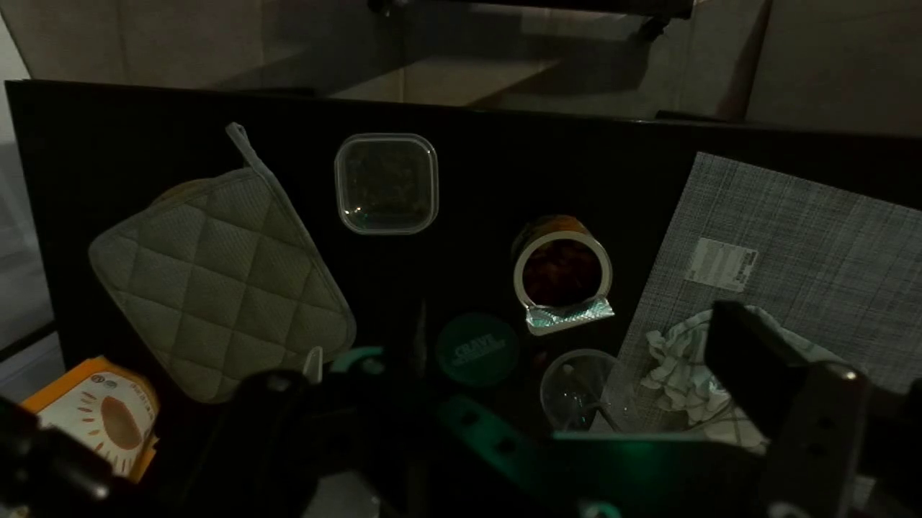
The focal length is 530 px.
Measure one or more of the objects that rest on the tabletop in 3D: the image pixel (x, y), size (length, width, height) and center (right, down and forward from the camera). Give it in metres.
- open snack can: [562, 278]; [0.087, 0.083, 0.077]; [0.090, 0.006, 0.482] m
- clear square plastic container: [387, 183]; [0.090, 0.088, 0.027]; [-0.066, -0.070, 0.485] m

